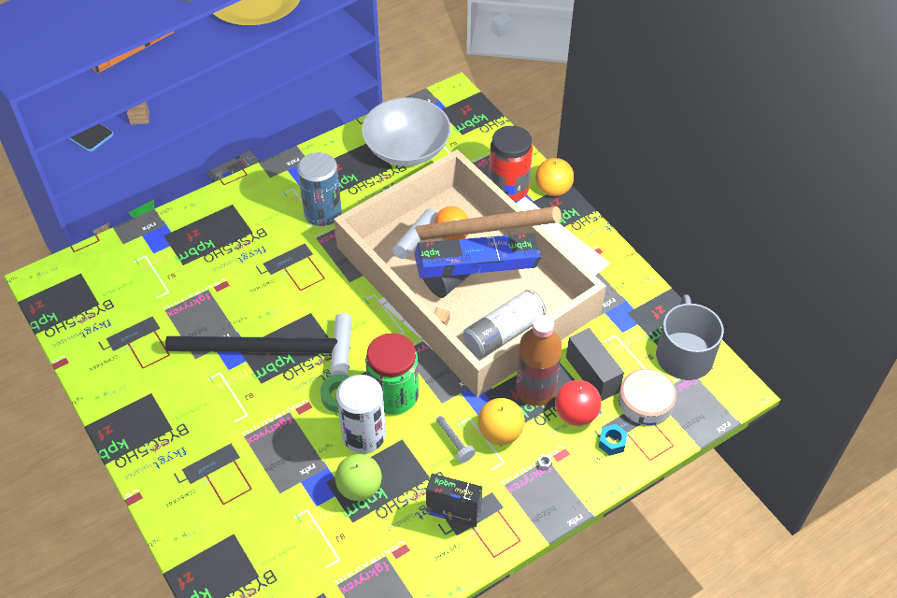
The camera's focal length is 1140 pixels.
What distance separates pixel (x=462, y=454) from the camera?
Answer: Pixel (x=462, y=454) sits about 1.68m away.
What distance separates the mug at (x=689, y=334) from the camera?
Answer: The mug at (x=689, y=334) sits about 1.84m away.
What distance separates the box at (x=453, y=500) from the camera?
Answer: The box at (x=453, y=500) sits about 1.59m away.
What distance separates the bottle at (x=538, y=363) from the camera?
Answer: The bottle at (x=538, y=363) sits about 1.66m away.
